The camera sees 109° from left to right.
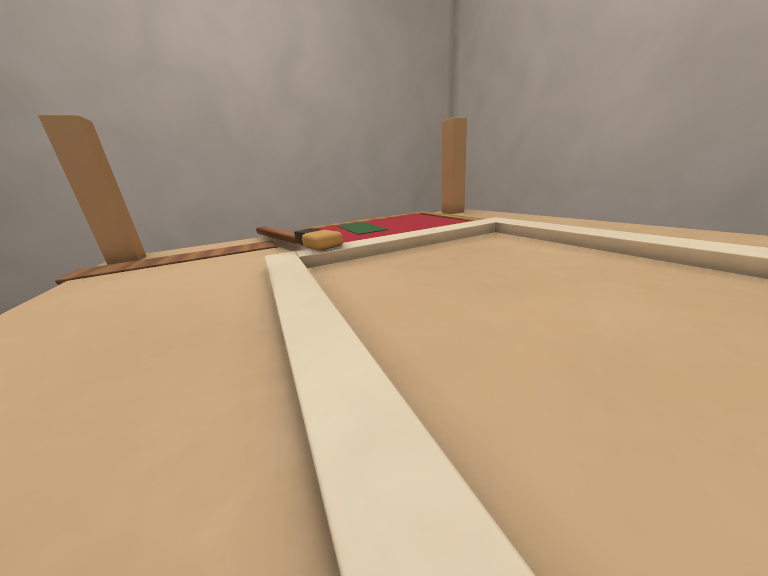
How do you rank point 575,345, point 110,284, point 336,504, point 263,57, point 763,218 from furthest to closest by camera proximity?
point 263,57, point 763,218, point 110,284, point 575,345, point 336,504

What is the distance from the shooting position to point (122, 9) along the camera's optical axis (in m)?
1.280

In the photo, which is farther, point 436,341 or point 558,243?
point 558,243

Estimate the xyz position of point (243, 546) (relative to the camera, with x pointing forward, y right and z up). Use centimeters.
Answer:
(10.7, -5.4, -10.0)

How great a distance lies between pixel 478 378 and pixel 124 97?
2053mm

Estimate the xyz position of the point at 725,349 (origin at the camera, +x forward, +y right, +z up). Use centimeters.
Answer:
(19.2, 23.7, -4.3)

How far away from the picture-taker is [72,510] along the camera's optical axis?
0.125 meters

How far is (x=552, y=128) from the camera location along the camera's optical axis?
4.841 ft

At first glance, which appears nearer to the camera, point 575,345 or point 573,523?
point 573,523

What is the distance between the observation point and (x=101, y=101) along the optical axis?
52.72 inches

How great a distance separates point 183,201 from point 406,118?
1546mm

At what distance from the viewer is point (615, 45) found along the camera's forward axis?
1170 millimetres

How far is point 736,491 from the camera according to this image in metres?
0.112

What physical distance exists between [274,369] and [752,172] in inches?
61.61

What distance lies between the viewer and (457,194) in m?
0.905

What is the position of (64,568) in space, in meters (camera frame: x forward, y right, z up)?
(0.105, -0.122, -0.107)

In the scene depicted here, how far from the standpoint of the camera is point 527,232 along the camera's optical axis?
534mm

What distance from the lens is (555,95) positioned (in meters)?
1.426

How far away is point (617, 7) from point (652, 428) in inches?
70.22

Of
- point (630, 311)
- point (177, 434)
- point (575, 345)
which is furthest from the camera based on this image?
point (630, 311)

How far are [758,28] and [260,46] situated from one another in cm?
202.8

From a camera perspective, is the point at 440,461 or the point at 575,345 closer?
the point at 440,461

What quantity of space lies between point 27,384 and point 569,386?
15.63 inches
